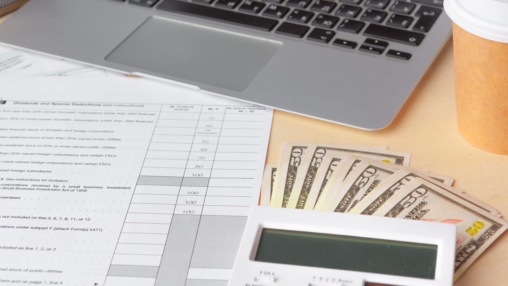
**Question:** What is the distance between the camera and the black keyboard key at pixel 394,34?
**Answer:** About 40.3 cm.

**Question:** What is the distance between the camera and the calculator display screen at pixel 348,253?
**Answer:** About 29.0 cm.

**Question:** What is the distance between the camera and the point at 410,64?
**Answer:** About 38.6 cm.

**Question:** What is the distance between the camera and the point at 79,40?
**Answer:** About 43.1 cm.

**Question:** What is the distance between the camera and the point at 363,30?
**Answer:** About 41.3 cm.

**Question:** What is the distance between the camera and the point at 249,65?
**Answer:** About 40.3 cm.

